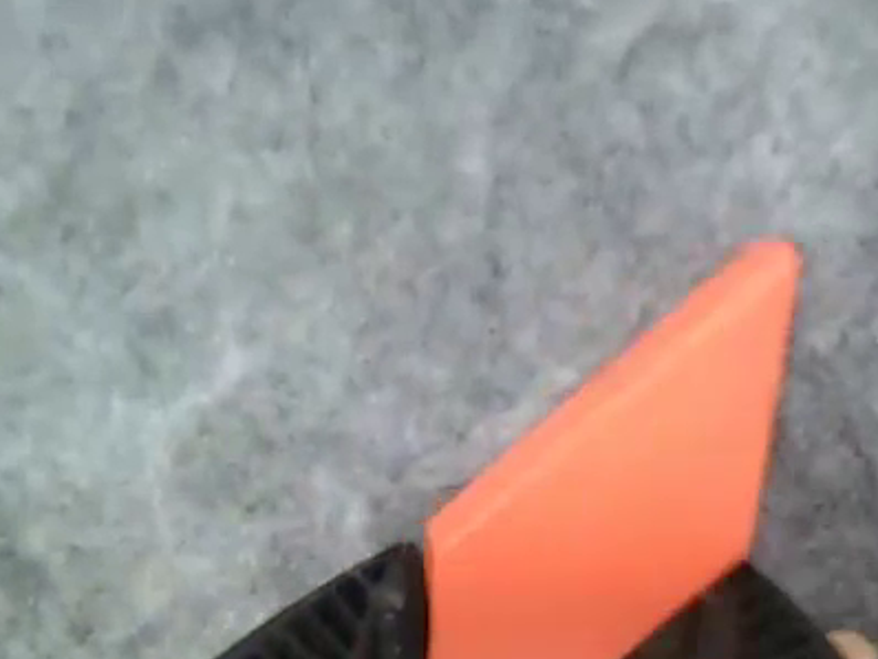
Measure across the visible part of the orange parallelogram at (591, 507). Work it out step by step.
True span ≈ 2.6 cm
Edges: (527, 433), (678, 609)
Span in the image = √((678 - 527)² + (609 - 433)²) = 232 px
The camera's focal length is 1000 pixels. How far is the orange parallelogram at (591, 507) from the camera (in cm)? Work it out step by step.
Depth = focal length · true span / span in the image = 1000 · 2.6 / 232 = 11.2 cm
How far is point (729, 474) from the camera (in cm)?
10.7
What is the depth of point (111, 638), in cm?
12.4
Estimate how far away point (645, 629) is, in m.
0.112
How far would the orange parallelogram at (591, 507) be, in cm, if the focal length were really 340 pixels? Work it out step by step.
Depth = focal length · true span / span in the image = 340 · 2.6 / 232 = 3.8 cm
